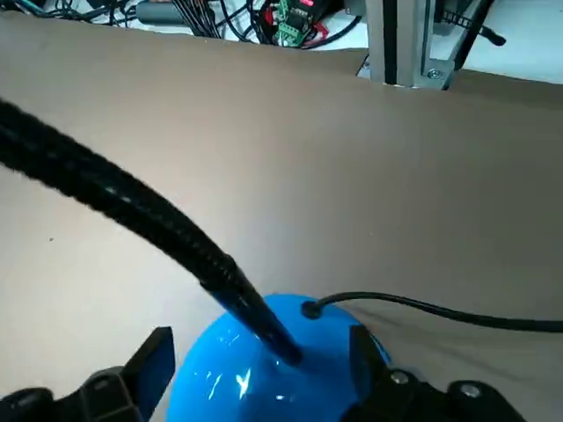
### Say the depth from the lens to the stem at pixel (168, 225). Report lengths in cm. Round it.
7 centimetres

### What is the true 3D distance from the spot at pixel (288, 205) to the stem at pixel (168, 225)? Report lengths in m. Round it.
0.19 metres

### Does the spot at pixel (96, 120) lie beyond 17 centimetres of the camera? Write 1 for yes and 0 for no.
1

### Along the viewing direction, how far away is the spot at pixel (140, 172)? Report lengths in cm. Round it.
33 centimetres

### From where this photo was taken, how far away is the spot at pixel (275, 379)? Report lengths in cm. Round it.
19 centimetres

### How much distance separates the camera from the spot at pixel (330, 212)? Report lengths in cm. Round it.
25 centimetres

